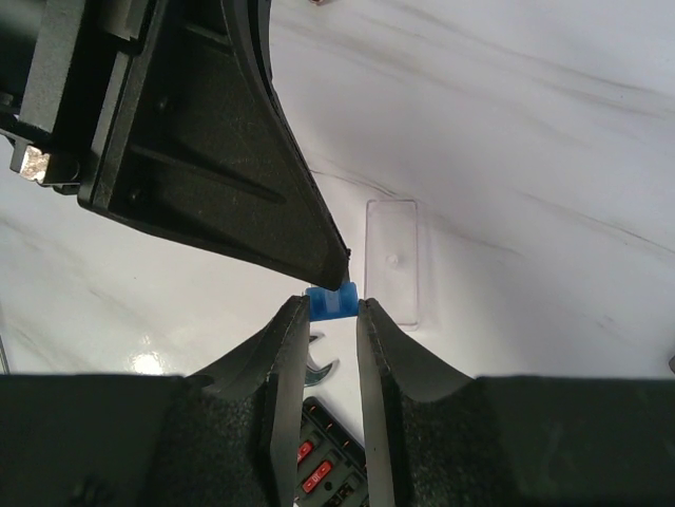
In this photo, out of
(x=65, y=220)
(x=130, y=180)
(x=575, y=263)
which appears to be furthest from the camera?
(x=65, y=220)

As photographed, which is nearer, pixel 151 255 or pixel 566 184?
pixel 566 184

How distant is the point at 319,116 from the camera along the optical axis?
0.365 meters

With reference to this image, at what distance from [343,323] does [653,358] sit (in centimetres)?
20.7

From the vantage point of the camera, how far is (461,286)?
30.1cm

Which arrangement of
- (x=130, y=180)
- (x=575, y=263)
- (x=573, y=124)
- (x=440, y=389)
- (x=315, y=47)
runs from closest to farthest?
(x=440, y=389), (x=130, y=180), (x=575, y=263), (x=573, y=124), (x=315, y=47)

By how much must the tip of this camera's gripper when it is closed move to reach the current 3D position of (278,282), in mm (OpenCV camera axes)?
(-41, 2, 168)

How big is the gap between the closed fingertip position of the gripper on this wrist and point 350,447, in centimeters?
15.4

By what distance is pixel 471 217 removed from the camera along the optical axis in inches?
12.48

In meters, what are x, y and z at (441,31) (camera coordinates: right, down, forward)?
(0.093, -0.208, 0.380)

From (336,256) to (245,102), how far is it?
0.192ft

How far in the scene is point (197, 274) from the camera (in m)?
0.328

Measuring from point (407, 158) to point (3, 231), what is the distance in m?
0.359

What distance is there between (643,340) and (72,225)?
452 millimetres

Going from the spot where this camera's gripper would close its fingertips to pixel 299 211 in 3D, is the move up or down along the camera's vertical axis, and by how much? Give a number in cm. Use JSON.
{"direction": "up", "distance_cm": 3.3}

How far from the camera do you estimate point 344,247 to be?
0.154 metres

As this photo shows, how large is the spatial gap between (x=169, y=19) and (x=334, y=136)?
245 millimetres

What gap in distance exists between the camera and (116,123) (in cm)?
12.1

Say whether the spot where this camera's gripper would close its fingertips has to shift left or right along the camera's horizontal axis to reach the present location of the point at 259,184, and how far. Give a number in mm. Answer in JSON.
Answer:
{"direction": "left", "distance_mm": 21}

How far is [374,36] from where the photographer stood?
0.388 metres

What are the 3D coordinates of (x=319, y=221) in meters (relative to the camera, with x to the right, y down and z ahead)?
(-0.007, -0.012, 0.141)

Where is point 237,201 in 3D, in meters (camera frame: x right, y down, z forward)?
(-0.034, -0.018, 0.137)

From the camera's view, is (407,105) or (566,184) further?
(407,105)

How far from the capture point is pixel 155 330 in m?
0.316

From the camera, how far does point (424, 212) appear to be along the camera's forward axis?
323 mm

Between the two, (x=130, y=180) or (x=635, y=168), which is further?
(x=635, y=168)

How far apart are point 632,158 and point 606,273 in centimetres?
9.7
